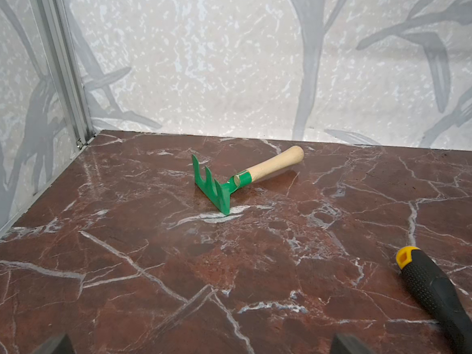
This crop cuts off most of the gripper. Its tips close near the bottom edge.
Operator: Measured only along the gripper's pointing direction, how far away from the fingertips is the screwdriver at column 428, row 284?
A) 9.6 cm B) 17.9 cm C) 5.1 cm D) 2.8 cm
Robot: A)
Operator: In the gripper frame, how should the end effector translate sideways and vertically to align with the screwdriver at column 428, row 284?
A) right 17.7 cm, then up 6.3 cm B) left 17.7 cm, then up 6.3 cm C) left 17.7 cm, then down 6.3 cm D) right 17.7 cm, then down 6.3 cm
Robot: D)
